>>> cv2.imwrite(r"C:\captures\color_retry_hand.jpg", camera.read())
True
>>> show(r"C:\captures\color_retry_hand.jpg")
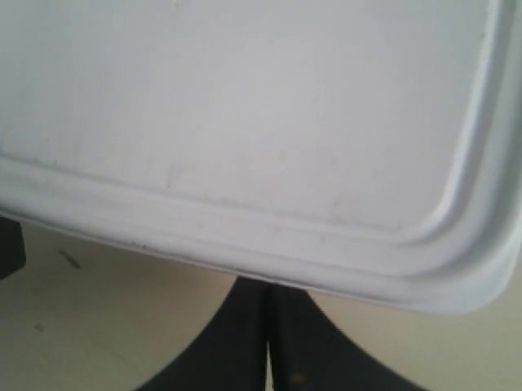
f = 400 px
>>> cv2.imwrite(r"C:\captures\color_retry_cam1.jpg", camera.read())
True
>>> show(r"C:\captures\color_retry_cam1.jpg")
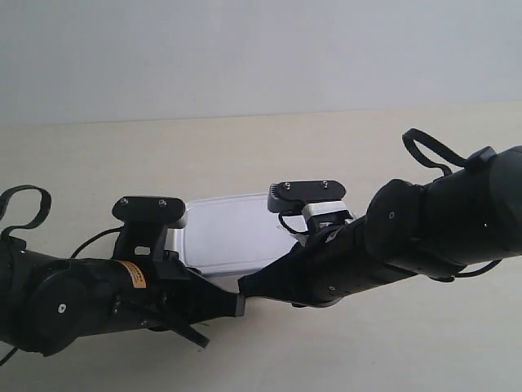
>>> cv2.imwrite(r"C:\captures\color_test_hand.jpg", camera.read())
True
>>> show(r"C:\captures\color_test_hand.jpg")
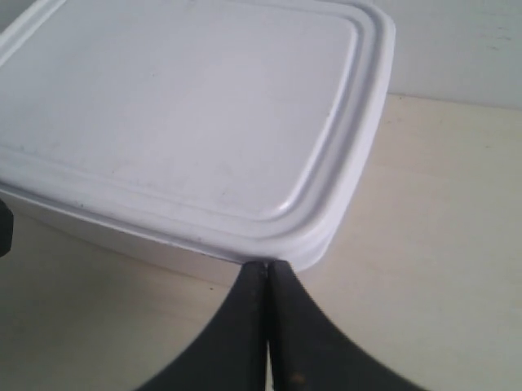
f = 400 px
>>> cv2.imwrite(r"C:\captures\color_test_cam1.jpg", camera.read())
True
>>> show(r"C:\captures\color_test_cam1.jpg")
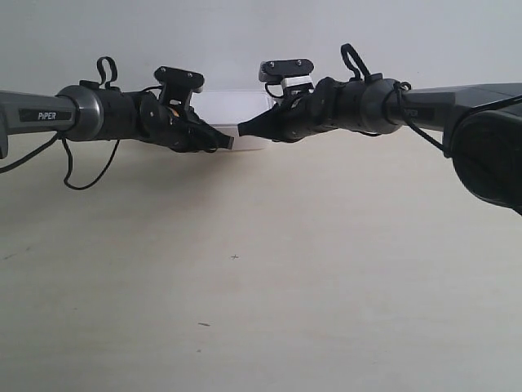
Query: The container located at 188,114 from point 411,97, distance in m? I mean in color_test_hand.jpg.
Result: Approximately 0.137 metres.
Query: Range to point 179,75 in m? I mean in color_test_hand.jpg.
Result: Approximately 0.175 metres.
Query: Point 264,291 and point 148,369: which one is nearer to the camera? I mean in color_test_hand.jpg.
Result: Point 264,291.
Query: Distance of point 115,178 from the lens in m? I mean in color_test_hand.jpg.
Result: Approximately 0.149 metres.
